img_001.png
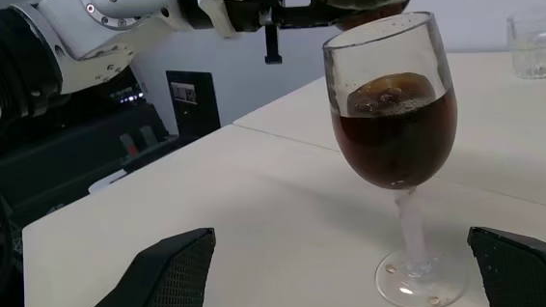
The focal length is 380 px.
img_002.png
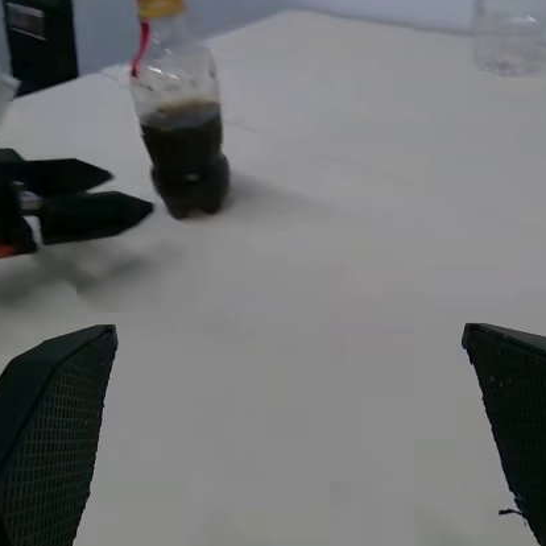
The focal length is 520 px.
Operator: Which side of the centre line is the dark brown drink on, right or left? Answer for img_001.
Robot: right
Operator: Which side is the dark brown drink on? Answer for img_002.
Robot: left
